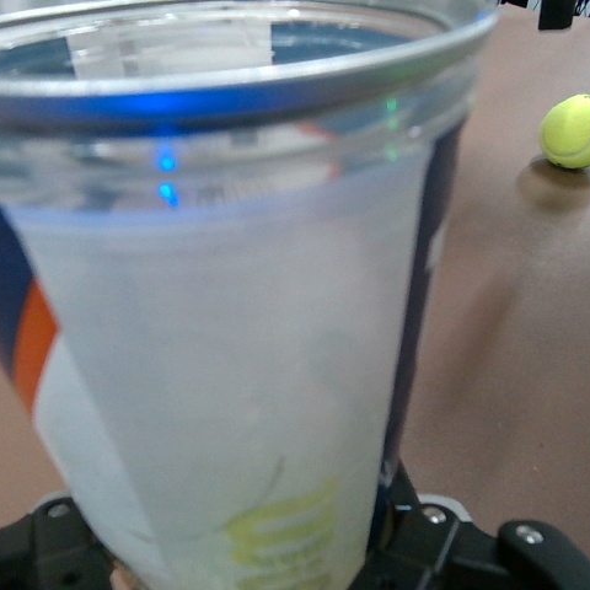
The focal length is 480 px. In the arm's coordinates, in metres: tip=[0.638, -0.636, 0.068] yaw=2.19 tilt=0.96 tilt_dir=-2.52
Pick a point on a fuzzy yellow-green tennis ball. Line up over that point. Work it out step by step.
Fuzzy yellow-green tennis ball: at (583, 128)
Going straight down, the gripper lands at: (260, 480)
Gap right in the image ≈ 0.280 m
Gap up in the image ≈ 0.345 m
Image right, in the arm's axes = (cos(yaw), sin(yaw)) = (cos(2.19), sin(2.19)) = (-0.580, 0.814)
Image up, in the arm's axes = (-sin(yaw), cos(yaw)) = (-0.814, -0.580)
Move = gap right × image right + gap up × image up = 0.280 × (-0.580, 0.814) + 0.345 × (-0.814, -0.580) = (-0.443, 0.028) m
New position = tip + move = (0.638, -0.636) + (-0.443, 0.028) = (0.195, -0.608) m
Distance to move = √((-0.443)² + 0.028²) = 0.444 m
Lined up to begin with (within 0.02 m)? 0.444 ≥ 0.02, so no
